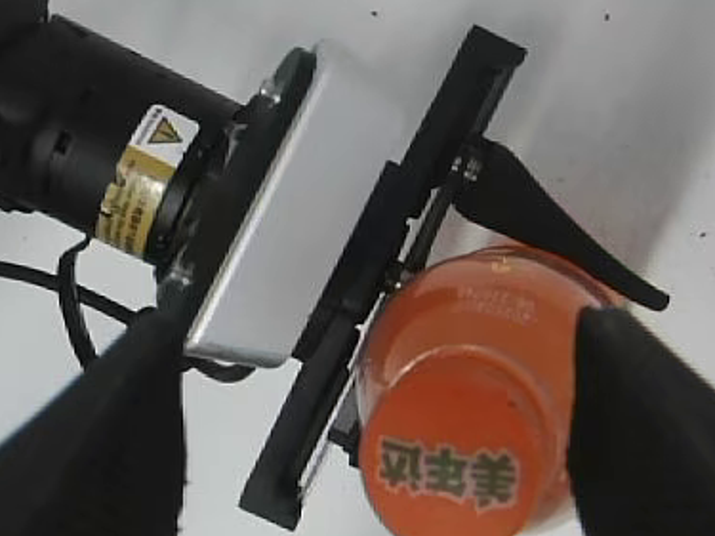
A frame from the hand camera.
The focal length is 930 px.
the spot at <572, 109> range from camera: 37.4 cm
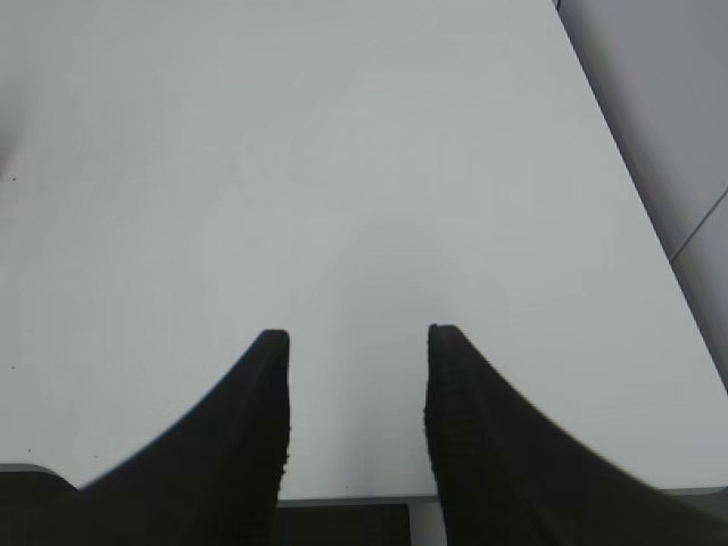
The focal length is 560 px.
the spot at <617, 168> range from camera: 43.1 cm
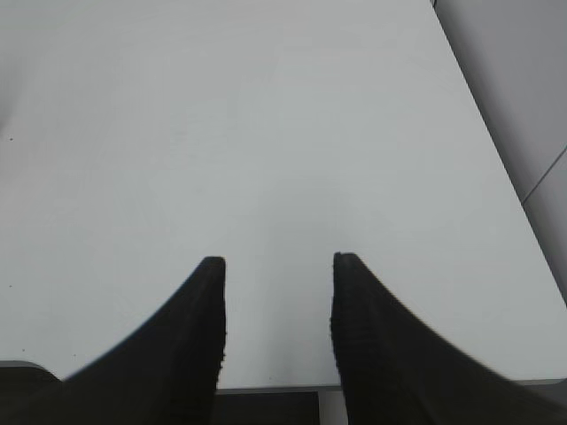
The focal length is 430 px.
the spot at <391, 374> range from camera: 6.8 cm
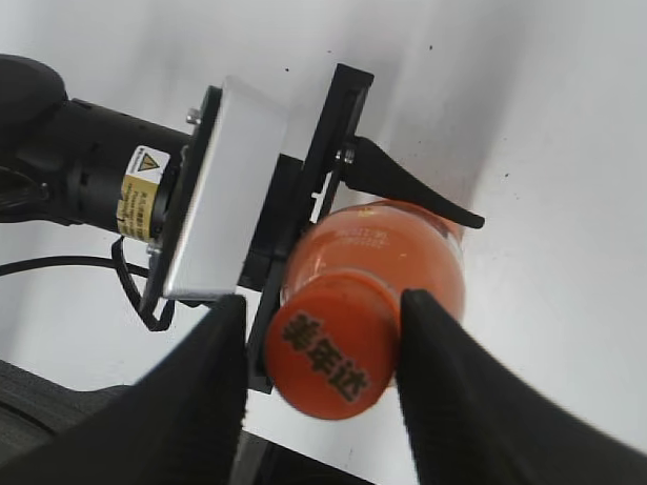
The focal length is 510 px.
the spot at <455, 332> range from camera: 9.7 cm
